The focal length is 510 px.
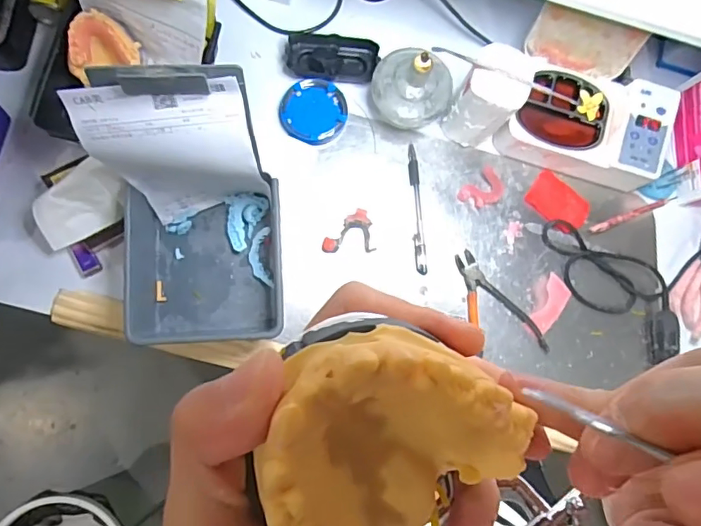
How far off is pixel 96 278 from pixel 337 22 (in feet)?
1.387

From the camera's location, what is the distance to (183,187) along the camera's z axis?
57.2 centimetres

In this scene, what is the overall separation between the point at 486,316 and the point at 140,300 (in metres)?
0.392

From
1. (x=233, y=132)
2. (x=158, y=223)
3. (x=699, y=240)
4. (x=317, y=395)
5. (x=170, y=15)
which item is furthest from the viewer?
(x=699, y=240)

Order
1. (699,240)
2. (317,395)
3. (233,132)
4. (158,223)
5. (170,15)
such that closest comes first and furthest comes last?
1. (317,395)
2. (233,132)
3. (170,15)
4. (158,223)
5. (699,240)

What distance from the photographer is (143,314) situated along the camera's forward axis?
55.0 centimetres

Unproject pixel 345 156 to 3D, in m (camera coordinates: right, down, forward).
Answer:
(-0.006, -0.128, 0.622)

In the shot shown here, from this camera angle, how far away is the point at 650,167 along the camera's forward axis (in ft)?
1.965

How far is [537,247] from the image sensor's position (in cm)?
63.1

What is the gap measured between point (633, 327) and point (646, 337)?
1.8 centimetres

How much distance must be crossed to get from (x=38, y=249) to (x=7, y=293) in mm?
57

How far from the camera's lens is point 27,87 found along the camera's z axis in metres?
0.604

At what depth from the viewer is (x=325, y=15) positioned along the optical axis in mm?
649

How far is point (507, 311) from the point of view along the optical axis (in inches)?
24.25

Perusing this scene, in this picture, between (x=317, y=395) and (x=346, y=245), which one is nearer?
(x=317, y=395)

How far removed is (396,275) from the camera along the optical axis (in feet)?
2.004

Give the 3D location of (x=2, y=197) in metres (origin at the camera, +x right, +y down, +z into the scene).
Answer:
(-0.393, -0.074, 0.581)

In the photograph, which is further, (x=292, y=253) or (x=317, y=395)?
(x=292, y=253)

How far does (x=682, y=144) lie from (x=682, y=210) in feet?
0.271

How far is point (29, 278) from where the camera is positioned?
0.578m

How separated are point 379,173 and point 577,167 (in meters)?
0.236

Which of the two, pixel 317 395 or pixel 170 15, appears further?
pixel 170 15

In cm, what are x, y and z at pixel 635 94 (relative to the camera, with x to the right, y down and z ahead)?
(33.3, -19.8, 60.2)
